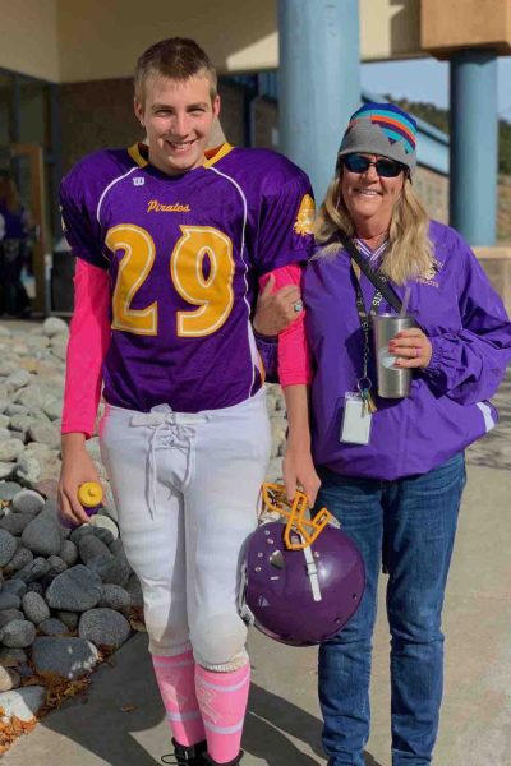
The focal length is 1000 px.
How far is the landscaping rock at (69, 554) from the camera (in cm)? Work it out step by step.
Edge pixels: (68, 539), (68, 567)
Physical size ~ 12.9 cm
Apparent size = 567 - 539 = 28 px
Depth = focal length * physical size / apparent size = 1000 * 12.9 / 28 = 460.7 cm
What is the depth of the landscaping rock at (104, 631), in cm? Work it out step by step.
Edge pixels: (78, 629), (130, 629)
Physical size ~ 21.4 cm
Apparent size = 130 - 78 = 52 px
Depth = focal length * physical size / apparent size = 1000 * 21.4 / 52 = 411.5 cm
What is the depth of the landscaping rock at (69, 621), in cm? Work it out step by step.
Edge pixels: (56, 617), (79, 617)
Physical size ~ 9.6 cm
Apparent size = 79 - 56 = 23 px
Depth = focal length * physical size / apparent size = 1000 * 9.6 / 23 = 417.4 cm
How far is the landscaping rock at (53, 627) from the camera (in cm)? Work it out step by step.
Edge pixels: (38, 628), (68, 629)
Physical size ~ 12.6 cm
Apparent size = sqrt((68 - 38)**2 + (629 - 628)**2) = 30 px
Depth = focal length * physical size / apparent size = 1000 * 12.6 / 30 = 420.0 cm
